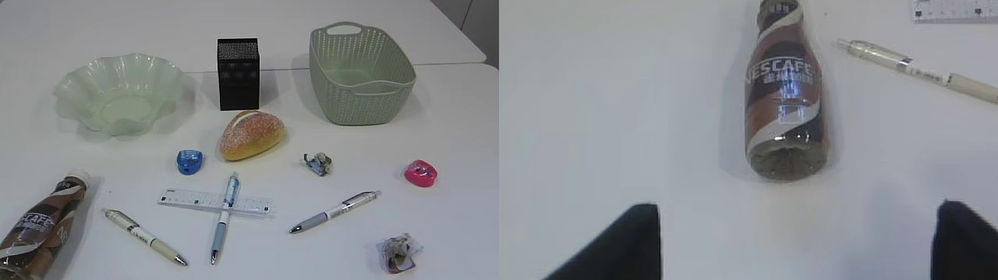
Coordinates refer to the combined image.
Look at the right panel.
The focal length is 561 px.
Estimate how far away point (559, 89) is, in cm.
44.7
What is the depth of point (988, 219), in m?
0.391
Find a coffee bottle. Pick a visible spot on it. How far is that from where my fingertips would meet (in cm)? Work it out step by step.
Where the fingertips would meet: pixel (797, 242), depth ≈ 12.0 cm
Coffee bottle: pixel (785, 93), depth ≈ 37.5 cm
Forward = object depth − fingertip depth = 37.5 − 12.0 = 25.5 cm
Right of the fingertips ≈ -0.2 cm
Down from the fingertips ≈ -3.3 cm
Straight-line distance = √(forward² + right² + down²) = √(25.5² + (-0.2)² + (-3.3)²) = 25.7 cm
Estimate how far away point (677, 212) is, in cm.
39.4
